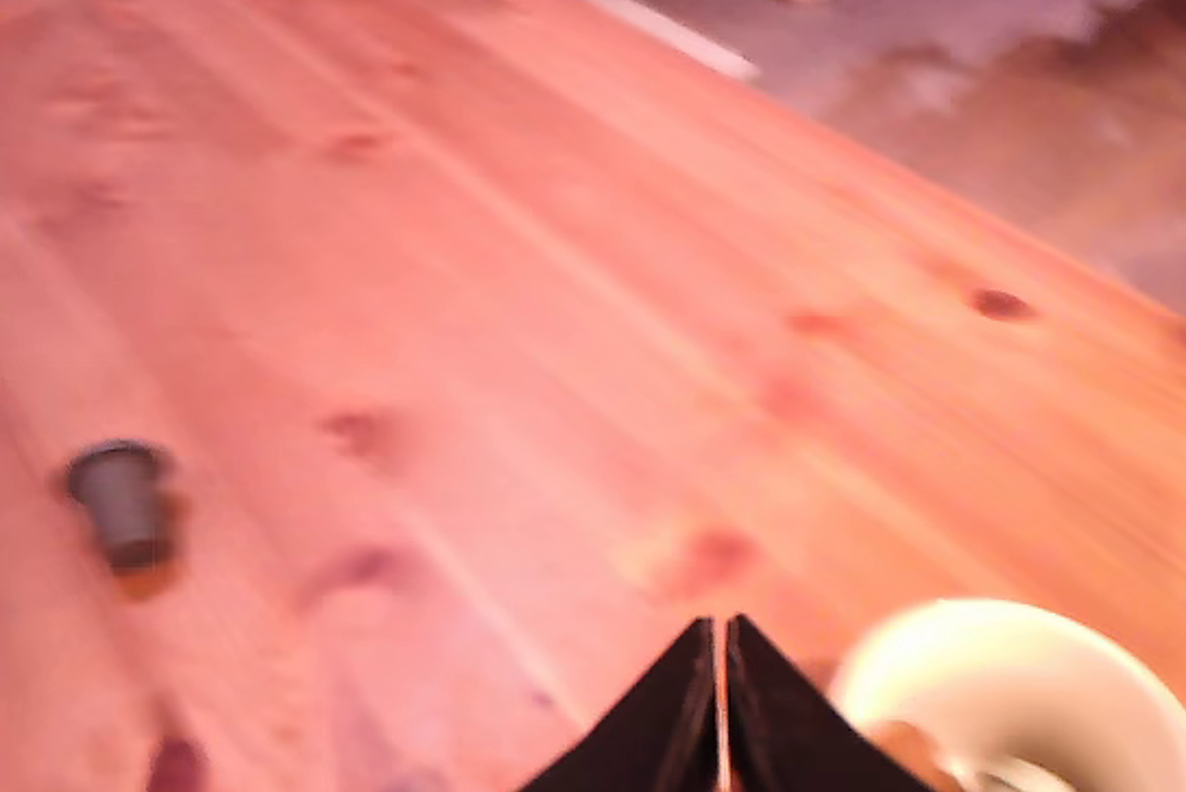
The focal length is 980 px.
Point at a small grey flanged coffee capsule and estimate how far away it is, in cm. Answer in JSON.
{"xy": [112, 476], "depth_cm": 35.3}
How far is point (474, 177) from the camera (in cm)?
52.8
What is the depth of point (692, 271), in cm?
46.9
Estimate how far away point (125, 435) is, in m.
0.407
